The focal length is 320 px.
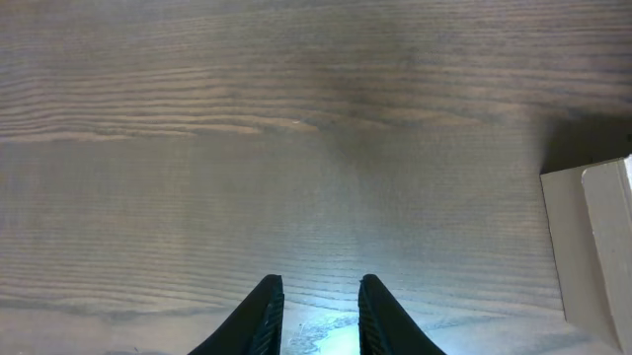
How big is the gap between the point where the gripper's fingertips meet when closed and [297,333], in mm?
249

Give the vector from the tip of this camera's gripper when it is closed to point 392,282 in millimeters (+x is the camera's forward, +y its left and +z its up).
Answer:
(211, -71, -66)

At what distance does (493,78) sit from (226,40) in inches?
11.30

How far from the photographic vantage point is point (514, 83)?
31.2 centimetres

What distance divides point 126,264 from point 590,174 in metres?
0.432

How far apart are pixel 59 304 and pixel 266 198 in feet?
0.863

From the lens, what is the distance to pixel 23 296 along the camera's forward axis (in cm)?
36.1

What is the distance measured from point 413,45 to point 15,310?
0.527 metres

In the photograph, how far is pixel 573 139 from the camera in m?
0.298

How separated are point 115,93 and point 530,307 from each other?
1.614 ft

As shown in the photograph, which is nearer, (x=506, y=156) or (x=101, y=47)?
(x=506, y=156)

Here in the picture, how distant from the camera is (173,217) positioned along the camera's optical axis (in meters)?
0.346

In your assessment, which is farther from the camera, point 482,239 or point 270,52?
point 270,52

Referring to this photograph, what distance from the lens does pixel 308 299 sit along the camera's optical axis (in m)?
0.315

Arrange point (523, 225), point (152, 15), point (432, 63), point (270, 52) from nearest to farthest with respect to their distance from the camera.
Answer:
point (523, 225), point (432, 63), point (270, 52), point (152, 15)

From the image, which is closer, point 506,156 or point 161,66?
point 506,156

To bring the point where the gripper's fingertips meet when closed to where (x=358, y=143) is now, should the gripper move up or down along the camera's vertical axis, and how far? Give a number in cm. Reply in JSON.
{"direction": "up", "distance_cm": 6.9}

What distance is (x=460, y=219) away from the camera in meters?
0.304

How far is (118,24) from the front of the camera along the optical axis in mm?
387

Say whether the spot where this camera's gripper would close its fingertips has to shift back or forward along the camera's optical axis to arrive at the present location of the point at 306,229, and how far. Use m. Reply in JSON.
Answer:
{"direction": "forward", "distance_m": 0.229}

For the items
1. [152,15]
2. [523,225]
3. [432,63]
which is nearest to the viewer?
[523,225]

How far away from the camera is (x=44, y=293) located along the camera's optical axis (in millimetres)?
357

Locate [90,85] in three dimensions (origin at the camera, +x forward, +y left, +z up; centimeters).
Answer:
(38.3, 27.5, 11.2)

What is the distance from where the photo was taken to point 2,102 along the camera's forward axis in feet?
1.305

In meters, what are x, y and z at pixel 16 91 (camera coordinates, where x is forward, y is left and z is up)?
(0.397, 0.378, 0.109)

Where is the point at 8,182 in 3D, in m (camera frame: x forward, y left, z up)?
(0.382, 0.374, -0.006)

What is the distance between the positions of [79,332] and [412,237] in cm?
37.0
